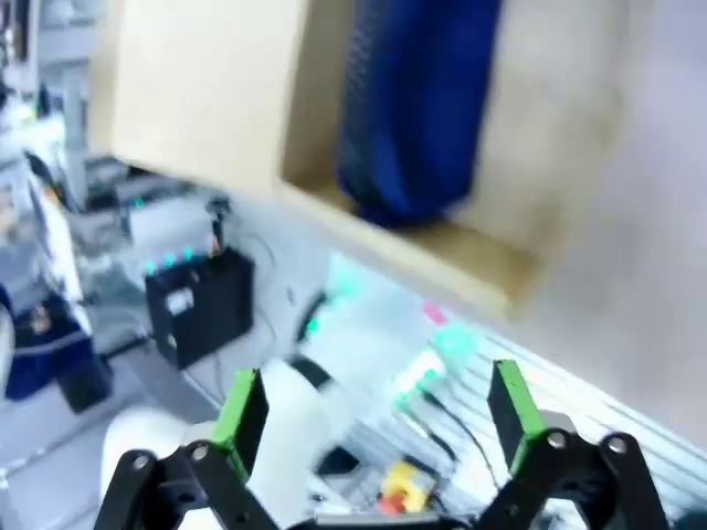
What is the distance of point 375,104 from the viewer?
19.9 centimetres

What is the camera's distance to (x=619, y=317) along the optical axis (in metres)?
0.241

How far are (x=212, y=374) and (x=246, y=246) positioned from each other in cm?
125.5

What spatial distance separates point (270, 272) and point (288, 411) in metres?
1.554

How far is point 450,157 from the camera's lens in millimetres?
244

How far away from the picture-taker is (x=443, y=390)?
0.531m

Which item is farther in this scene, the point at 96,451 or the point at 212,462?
the point at 96,451

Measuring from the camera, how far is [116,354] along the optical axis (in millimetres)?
2612

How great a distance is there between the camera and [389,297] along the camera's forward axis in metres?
0.516

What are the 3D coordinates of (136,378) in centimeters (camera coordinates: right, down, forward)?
(-184.1, 87.5, 299.4)

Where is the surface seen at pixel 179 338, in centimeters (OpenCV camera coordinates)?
(-82.6, 30.1, 177.3)

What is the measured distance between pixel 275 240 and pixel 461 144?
5.243 ft

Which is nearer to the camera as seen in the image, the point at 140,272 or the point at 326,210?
the point at 326,210

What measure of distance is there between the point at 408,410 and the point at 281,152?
0.382m

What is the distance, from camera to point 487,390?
19.58 inches

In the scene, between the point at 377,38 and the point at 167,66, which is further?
the point at 167,66

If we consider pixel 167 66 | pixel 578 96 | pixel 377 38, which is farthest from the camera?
pixel 167 66

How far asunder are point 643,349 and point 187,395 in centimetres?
331.8

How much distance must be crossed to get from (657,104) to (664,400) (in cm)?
21.4

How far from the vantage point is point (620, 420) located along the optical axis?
389 millimetres

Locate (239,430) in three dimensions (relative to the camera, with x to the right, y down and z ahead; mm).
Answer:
(-33, 45, 107)

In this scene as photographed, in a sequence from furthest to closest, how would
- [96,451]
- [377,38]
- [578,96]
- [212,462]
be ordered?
[96,451], [578,96], [377,38], [212,462]

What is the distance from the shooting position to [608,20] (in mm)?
173
